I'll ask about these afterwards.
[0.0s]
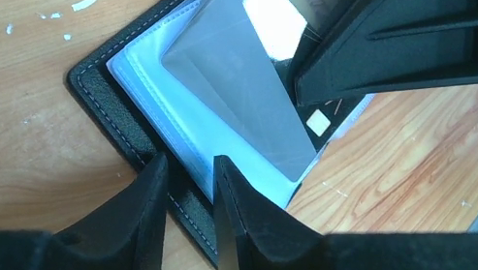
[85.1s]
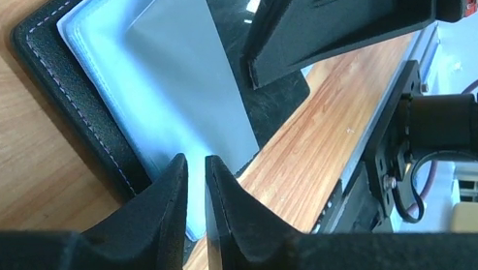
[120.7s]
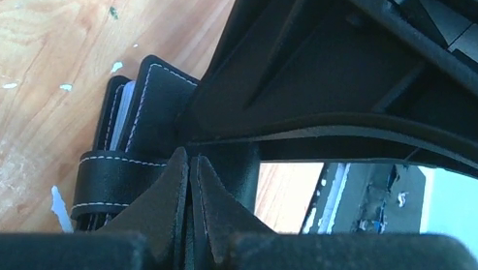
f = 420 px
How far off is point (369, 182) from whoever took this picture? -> It's 314mm away.
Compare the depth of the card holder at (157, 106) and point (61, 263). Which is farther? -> The card holder at (157, 106) sits farther back.
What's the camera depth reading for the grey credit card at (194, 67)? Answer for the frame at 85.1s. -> About 151mm.
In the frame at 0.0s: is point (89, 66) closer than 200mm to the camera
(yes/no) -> Yes.
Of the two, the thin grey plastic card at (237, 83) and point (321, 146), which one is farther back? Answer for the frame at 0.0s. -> Point (321, 146), it's more distant.
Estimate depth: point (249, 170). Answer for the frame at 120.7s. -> The camera is 184mm from point (249, 170).
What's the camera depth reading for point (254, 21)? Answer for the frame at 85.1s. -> Close to 170mm.
